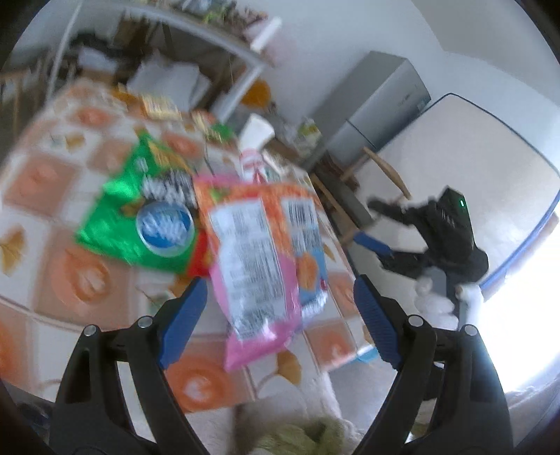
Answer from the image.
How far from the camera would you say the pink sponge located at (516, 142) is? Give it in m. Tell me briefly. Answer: The camera can't see the pink sponge from here.
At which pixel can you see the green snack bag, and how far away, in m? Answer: (137, 217), 0.18 meters
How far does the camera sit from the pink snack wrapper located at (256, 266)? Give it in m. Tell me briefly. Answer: Looks like 0.19 meters.
